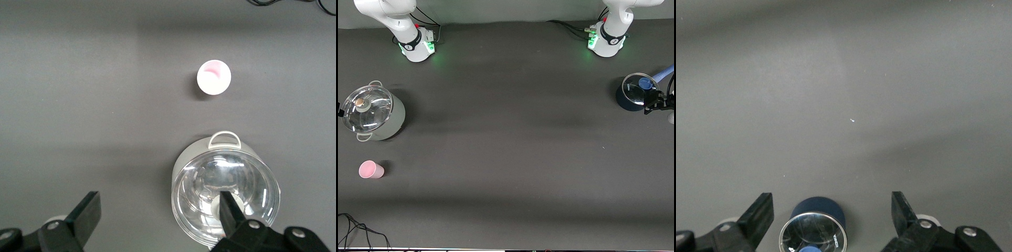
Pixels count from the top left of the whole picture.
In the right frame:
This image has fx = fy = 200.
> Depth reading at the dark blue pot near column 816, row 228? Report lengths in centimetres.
52.3 centimetres
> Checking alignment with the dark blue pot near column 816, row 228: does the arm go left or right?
Left
